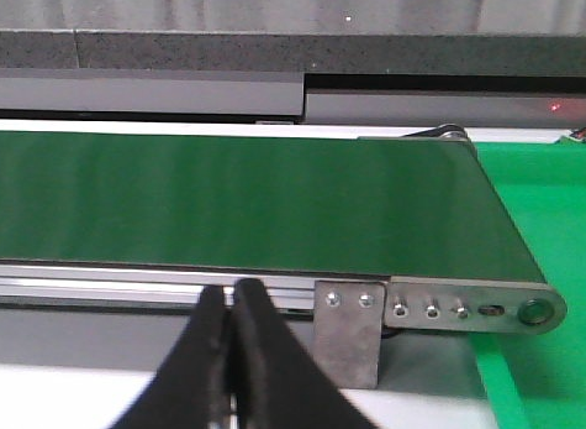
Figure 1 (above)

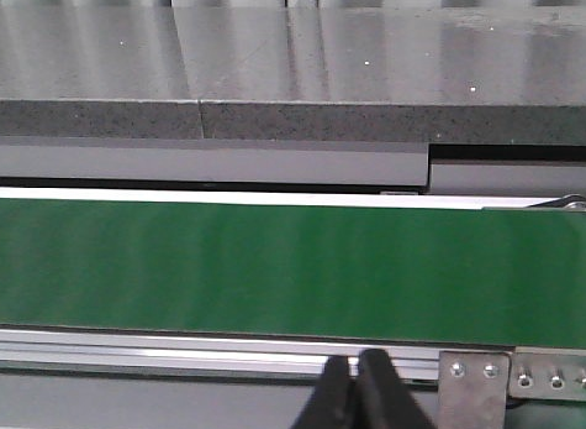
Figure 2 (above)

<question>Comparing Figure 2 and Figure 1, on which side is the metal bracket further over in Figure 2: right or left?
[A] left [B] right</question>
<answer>[B] right</answer>
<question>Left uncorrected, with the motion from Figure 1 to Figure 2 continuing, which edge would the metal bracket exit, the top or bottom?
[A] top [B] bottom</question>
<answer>[B] bottom</answer>
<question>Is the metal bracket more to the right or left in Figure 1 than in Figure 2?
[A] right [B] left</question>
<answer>[B] left</answer>
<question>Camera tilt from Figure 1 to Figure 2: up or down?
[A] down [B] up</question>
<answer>[B] up</answer>
